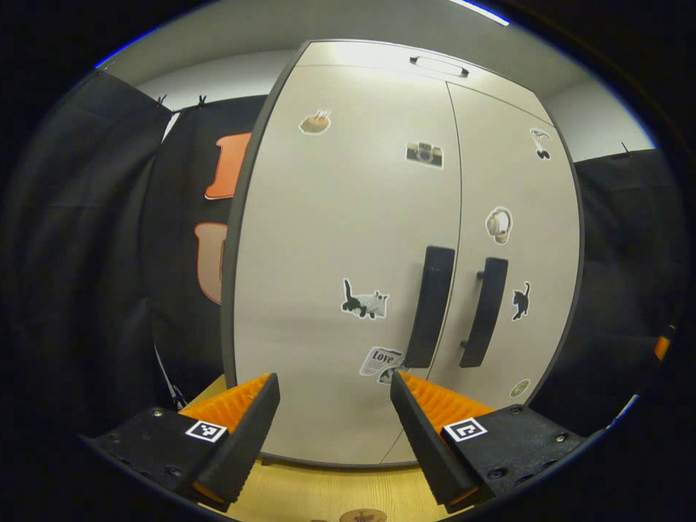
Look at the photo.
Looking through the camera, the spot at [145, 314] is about 23.5 inches away.
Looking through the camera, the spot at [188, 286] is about 28.2 inches away.
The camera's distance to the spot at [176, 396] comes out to 25.8 inches.
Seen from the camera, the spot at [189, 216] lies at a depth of 28.0 inches.
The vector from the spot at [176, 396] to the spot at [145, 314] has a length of 19.0 inches.
